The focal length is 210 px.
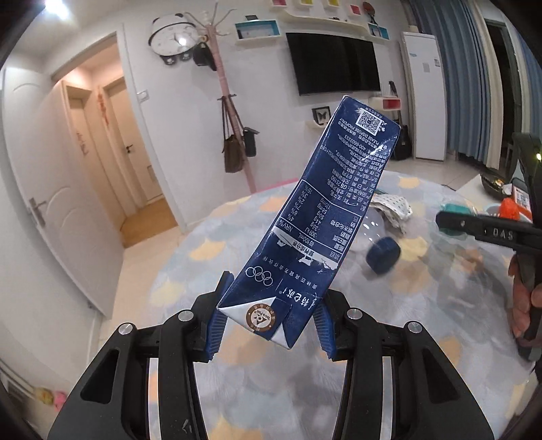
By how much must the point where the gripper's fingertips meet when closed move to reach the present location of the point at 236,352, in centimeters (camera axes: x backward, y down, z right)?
(-4.7, 9.3, -3.4)

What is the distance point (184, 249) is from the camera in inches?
13.02

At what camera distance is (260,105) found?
150.2 cm

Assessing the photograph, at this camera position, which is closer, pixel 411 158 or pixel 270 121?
pixel 270 121

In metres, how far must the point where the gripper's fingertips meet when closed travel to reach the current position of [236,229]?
0.224

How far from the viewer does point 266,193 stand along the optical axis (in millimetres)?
425

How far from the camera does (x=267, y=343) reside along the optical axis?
0.182 m

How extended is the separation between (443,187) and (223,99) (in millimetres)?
1358

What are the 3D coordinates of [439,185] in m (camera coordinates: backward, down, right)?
(-0.317, -0.080, 0.342)

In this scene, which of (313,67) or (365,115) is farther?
(313,67)

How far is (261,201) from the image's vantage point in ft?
1.316

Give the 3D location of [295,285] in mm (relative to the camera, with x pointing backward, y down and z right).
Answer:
(-84, 25, 10)

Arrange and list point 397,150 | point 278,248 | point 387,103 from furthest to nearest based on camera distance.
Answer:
point 397,150 → point 387,103 → point 278,248

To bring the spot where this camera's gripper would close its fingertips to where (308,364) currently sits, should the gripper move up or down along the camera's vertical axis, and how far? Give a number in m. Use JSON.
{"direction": "down", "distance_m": 0.092}

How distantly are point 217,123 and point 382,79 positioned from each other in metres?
1.933

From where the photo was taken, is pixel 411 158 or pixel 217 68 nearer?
pixel 217 68

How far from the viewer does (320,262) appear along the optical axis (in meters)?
0.086

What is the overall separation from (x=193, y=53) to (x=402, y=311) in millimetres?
1681

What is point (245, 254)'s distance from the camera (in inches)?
11.56

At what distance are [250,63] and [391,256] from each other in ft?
5.730

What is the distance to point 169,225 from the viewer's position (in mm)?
2018

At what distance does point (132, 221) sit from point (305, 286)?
2.962 m

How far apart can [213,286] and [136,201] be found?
10.049 feet

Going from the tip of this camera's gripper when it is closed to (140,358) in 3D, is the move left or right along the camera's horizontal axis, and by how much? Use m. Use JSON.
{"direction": "left", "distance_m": 0.050}

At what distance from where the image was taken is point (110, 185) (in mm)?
2286

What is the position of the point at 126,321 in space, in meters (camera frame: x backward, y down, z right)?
(-1.077, 0.673, -1.011)

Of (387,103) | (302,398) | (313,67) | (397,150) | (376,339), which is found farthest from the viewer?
(397,150)
